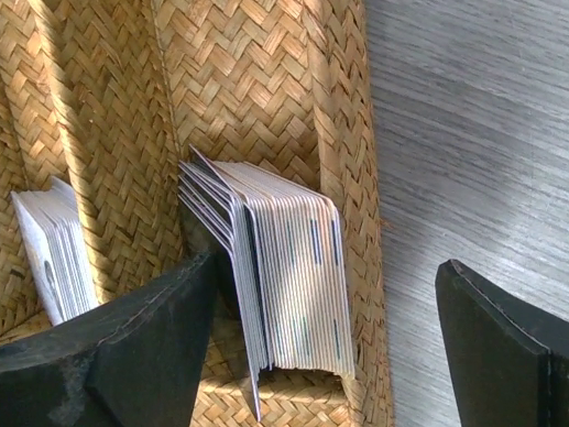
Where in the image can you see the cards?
(291, 263)

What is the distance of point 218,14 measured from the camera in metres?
0.191

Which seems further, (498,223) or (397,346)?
(397,346)

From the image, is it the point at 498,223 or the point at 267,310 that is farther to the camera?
the point at 498,223

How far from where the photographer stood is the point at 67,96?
15.4 centimetres

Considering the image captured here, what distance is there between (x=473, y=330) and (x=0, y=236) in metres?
0.219

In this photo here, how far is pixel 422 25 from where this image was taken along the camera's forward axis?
16.6 cm

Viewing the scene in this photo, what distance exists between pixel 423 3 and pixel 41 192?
0.612 feet

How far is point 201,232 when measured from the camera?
0.174 meters

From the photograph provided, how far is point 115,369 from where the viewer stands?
82mm

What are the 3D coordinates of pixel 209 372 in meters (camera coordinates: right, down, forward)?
(-0.025, 0.054, 0.167)

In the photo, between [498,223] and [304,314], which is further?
[498,223]

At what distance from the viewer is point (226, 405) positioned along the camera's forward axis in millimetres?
247

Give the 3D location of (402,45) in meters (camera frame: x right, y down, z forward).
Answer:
(0.043, -0.062, 0.170)

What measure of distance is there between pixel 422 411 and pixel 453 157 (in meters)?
0.118

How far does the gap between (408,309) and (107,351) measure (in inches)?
5.80

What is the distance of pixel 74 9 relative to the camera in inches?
6.23

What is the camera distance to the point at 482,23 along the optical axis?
0.159 m
